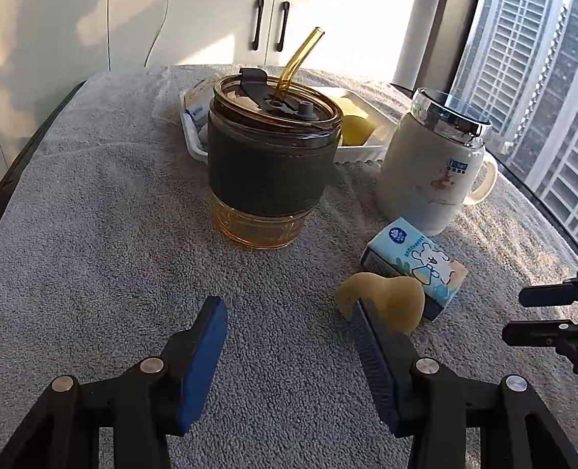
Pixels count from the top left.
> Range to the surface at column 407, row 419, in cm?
6.3 cm
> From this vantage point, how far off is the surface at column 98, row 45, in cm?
52.3 cm
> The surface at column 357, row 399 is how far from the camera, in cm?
16.5 cm
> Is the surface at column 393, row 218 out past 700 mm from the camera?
no
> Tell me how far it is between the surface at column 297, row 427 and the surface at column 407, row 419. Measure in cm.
10.9 cm
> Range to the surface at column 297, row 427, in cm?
14.9 cm
